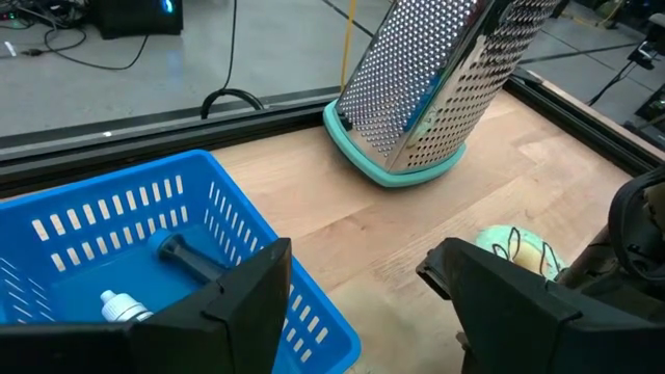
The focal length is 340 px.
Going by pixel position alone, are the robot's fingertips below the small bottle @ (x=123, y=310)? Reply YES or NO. NO.
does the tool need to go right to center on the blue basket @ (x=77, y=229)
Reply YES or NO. NO.
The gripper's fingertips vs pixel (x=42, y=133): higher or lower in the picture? The gripper's fingertips are lower in the picture.
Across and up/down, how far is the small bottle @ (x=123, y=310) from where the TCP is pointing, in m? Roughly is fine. Translate 0.12 metres to the left and 0.06 metres down.
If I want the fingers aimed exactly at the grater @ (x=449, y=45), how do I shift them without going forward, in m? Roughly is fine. 0.07 metres to the right and 0.07 metres up to line up with the grater @ (x=449, y=45).
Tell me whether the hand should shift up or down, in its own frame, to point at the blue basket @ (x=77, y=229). In the gripper's own frame, the vertical direction toward the blue basket @ (x=77, y=229) is down.
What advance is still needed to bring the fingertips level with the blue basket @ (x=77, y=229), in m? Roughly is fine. The blue basket @ (x=77, y=229): 0.07 metres.
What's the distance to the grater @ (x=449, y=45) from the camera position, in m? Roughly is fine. The grater @ (x=449, y=45) sits about 0.23 metres away.
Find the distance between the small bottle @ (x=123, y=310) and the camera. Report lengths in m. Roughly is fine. The depth is 0.17 metres.
